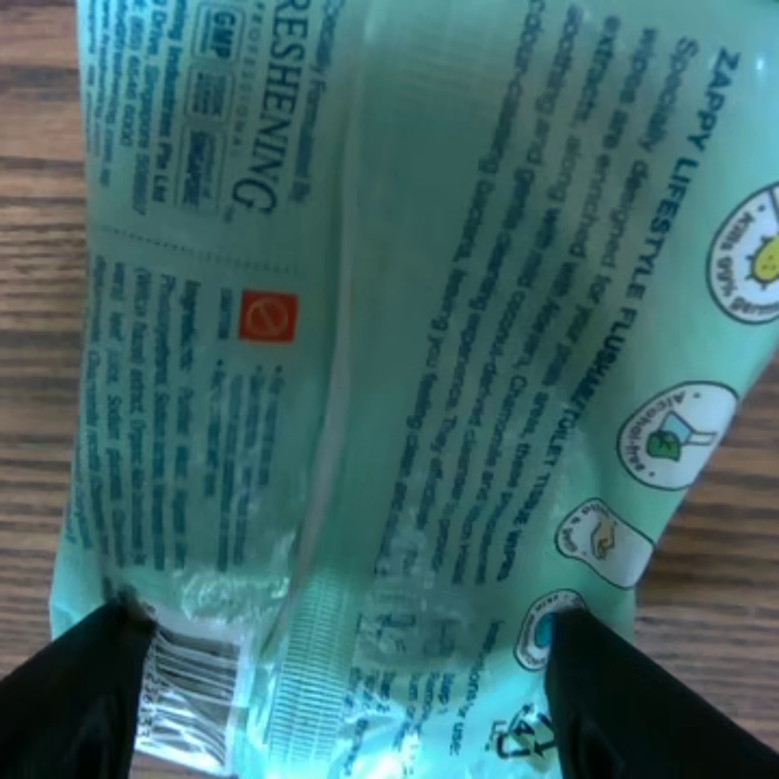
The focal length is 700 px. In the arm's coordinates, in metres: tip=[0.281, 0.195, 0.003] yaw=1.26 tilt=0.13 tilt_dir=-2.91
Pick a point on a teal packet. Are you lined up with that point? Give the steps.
Teal packet: pixel (470, 217)
Spot straight below the gripper: (349, 644)
Gap right in the image ≈ 0.013 m
Gap up in the image ≈ 0.057 m
Image right, in the arm's axes = (cos(yaw), sin(yaw)) = (cos(1.26), sin(1.26)) = (0.306, 0.952)
Image up, in the arm's axes = (-sin(yaw), cos(yaw)) = (-0.952, 0.306)
Move = gap right × image right + gap up × image up = 0.013 × (0.306, 0.952) + 0.057 × (-0.952, 0.306) = (-0.050, 0.030) m
Goal = tip + move = (0.281, 0.195) + (-0.050, 0.030) = (0.231, 0.225) m
Length of the move = √((-0.050)² + 0.030²) = 0.058 m
Lined up (within 0.02 m)? 0.058 ≥ 0.02, so no
